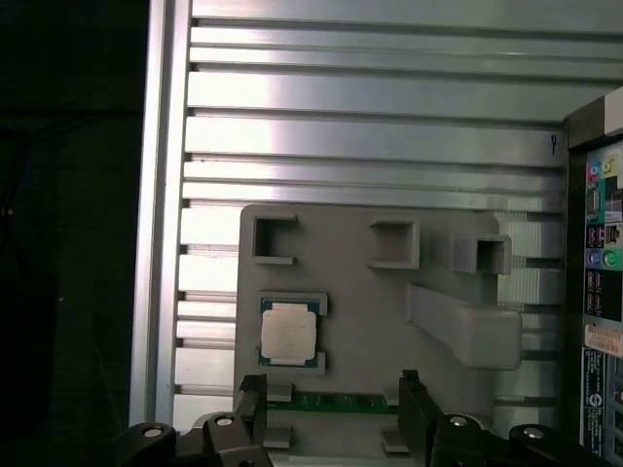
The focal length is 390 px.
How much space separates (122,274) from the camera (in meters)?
1.167

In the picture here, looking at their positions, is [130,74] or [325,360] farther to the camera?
[130,74]

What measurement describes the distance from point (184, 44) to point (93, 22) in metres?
1.119

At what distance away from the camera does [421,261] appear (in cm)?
32.5

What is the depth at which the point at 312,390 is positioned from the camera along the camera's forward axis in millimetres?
322

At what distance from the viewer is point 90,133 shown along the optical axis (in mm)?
1176

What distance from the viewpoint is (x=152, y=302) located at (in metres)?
0.332

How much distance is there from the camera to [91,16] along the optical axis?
117.6 centimetres

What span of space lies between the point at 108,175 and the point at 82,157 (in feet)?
0.332

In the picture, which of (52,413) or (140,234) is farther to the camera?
(52,413)

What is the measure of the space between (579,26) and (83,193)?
1.254m

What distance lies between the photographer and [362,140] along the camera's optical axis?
335 millimetres

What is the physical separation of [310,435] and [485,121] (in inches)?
12.17

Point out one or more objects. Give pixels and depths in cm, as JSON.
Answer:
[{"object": "grey fixture", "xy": [370, 311], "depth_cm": 32.4}, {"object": "thin green strip", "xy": [336, 399], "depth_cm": 31.4}]

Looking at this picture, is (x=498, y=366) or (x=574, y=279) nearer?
(x=498, y=366)

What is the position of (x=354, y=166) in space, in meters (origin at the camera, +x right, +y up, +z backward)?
(0.039, 0.061, -0.335)

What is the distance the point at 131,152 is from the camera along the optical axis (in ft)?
3.848

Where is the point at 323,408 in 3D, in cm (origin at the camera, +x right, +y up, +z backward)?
(1.1, -13.3, -30.0)
